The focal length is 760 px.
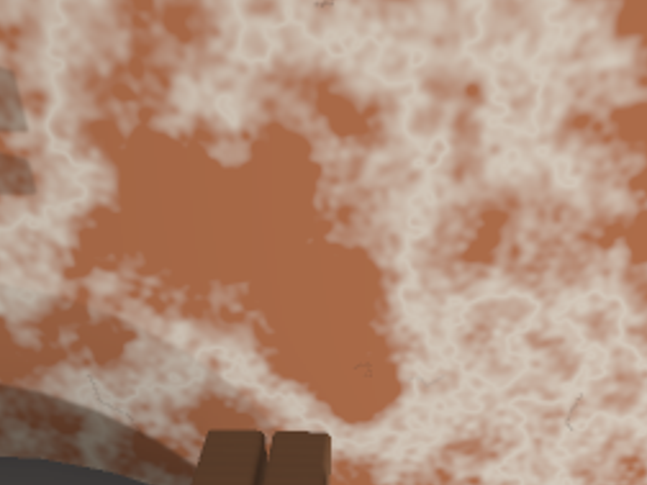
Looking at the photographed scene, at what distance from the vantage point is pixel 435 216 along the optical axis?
15.6 cm

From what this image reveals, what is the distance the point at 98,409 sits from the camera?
0.605 ft

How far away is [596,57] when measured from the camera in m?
0.14

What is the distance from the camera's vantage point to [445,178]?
0.501 feet

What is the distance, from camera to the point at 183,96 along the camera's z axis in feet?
0.49

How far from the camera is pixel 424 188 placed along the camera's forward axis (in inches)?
6.06

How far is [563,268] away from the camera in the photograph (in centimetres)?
15.8
